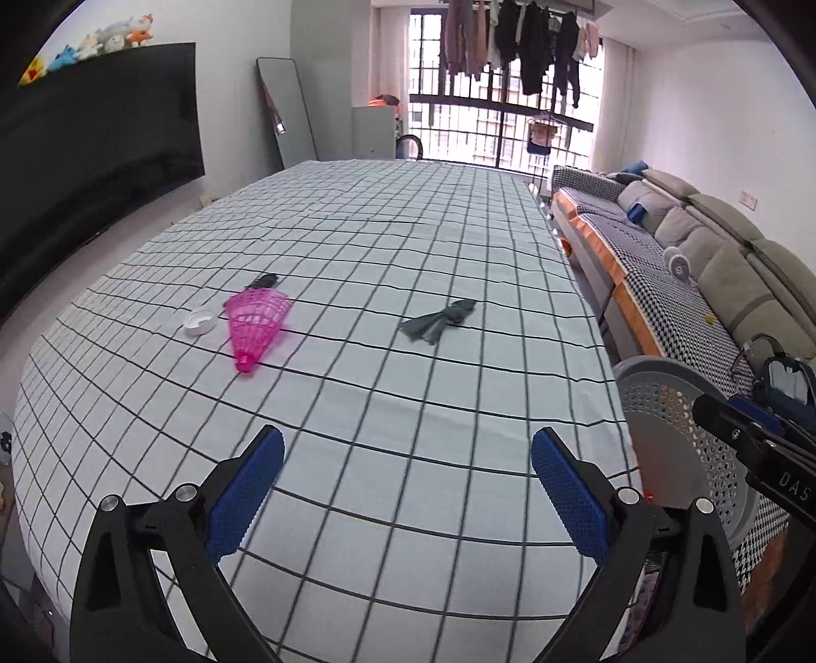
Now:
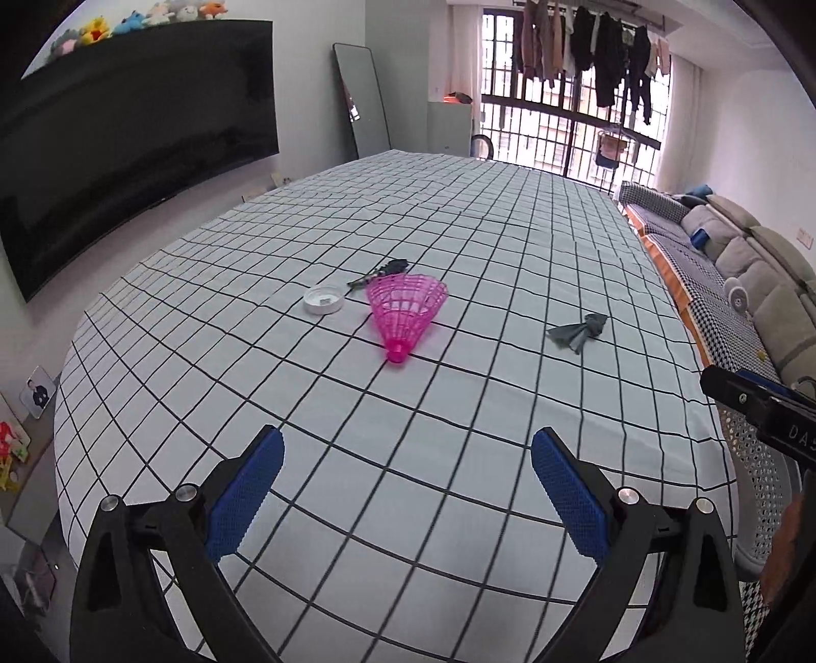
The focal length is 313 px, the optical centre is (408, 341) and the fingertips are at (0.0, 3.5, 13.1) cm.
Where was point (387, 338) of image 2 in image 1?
[236, 351]
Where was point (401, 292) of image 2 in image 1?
[246, 307]
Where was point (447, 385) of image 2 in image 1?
[286, 389]
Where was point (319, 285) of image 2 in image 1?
[200, 308]
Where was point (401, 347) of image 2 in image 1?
[246, 357]
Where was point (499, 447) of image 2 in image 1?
[325, 444]
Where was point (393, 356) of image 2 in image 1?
[241, 366]
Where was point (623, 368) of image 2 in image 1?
[489, 354]
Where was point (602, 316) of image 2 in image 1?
[470, 302]
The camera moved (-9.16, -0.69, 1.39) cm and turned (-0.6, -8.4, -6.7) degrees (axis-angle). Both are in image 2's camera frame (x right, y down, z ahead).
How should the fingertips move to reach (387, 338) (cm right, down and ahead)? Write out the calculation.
Same point in image 1: (236, 351)
Lens distortion: too large to triangulate
Depth by eye ≈ 23.7 cm
Right of the camera = (x − centre x) × depth / focal length = (387 − 408) × 23.7 / 313 = -1.6 cm
Down from the camera = (y − centre y) × depth / focal length = (338 − 341) × 23.7 / 313 = -0.2 cm
Offset = (right, down, depth) − fingertips = (-1.6, -0.2, 23.7) − (0.0, 3.5, 13.1) = (-1.6, -3.7, 10.6) cm
Between the fingers? no
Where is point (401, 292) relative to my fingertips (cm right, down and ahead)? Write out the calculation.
Same point in image 1: (246, 307)
Lens distortion: too large to triangulate
Depth by eye ≈ 24.6 cm
Right of the camera = (x − centre x) × depth / focal length = (401 − 408) × 24.6 / 313 = -0.6 cm
Down from the camera = (y − centre y) × depth / focal length = (292 − 341) × 24.6 / 313 = -3.9 cm
Offset = (right, down, depth) − fingertips = (-0.6, -3.9, 24.6) − (0.0, 3.5, 13.1) = (-0.6, -7.4, 11.5) cm
Between the fingers? no
